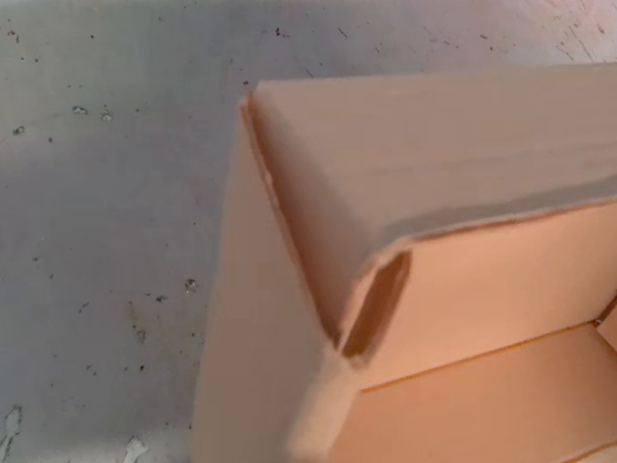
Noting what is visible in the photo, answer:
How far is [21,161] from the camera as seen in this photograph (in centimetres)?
20.4

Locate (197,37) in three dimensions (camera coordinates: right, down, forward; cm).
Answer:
(-4.4, -7.1, 23.3)

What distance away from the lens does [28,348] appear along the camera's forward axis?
19.3 centimetres

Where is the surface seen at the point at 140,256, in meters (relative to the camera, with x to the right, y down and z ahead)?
(-0.058, 0.008, 0.209)

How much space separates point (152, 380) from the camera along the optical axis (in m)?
0.20

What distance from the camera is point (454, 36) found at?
0.900ft

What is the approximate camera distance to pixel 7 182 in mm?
201

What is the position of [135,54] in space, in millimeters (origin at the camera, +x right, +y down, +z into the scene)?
(-65, -62, 224)

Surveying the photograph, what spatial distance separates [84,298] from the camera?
0.658ft

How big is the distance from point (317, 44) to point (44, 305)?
0.464 feet

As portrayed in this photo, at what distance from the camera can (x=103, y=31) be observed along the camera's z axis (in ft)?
0.73

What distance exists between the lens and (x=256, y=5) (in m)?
0.24

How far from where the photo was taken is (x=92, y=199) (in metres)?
0.21

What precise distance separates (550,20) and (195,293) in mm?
218
